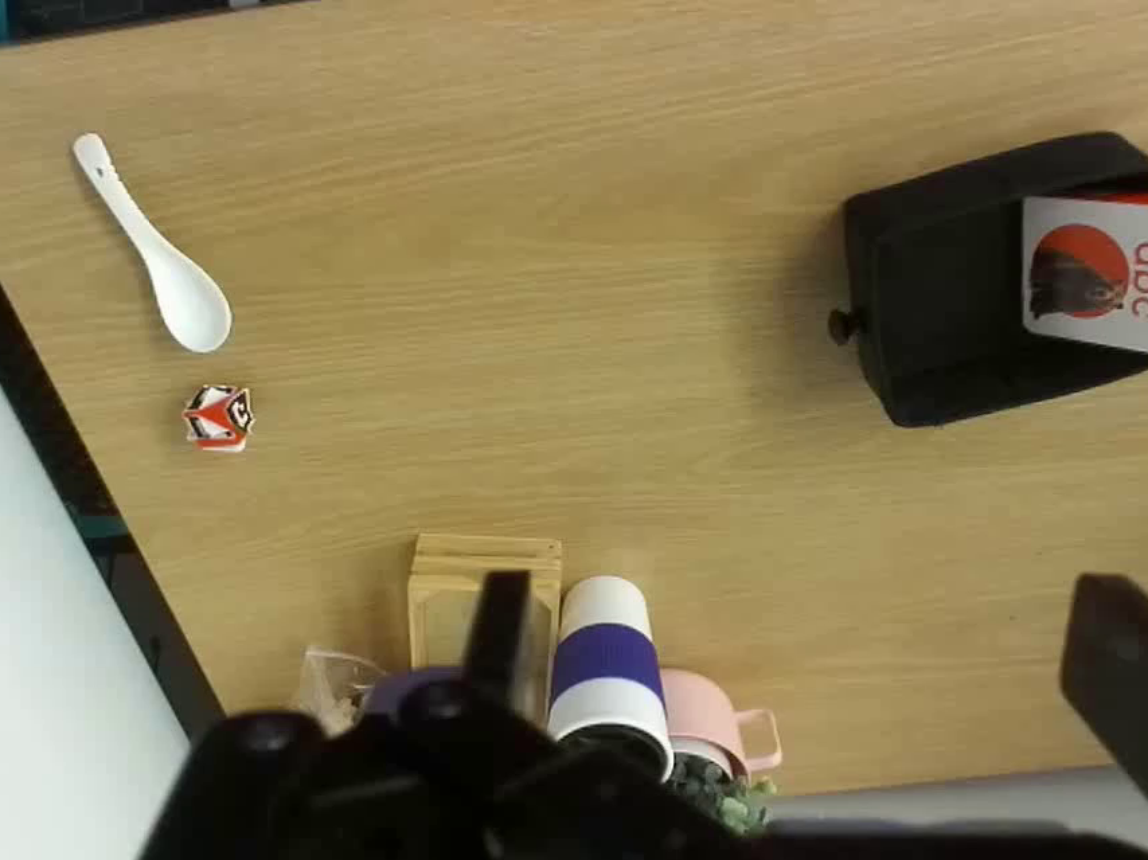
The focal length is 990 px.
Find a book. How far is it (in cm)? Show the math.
Location: (1115, 246)
Opposite edges: (1117, 195), (1117, 347)
Size in pixels = 347 - 195 = 152 px
Real size ≈ 9.4 cm
Depth = focal length · real size / size in pixels = 990 · 9.4 / 152 = 61.2 cm
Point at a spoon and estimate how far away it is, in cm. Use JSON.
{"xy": [195, 311], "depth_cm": 64.7}
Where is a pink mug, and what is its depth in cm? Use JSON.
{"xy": [703, 716], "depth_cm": 83.3}
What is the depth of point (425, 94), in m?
0.580
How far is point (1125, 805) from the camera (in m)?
0.946
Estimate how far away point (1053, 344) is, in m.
0.671
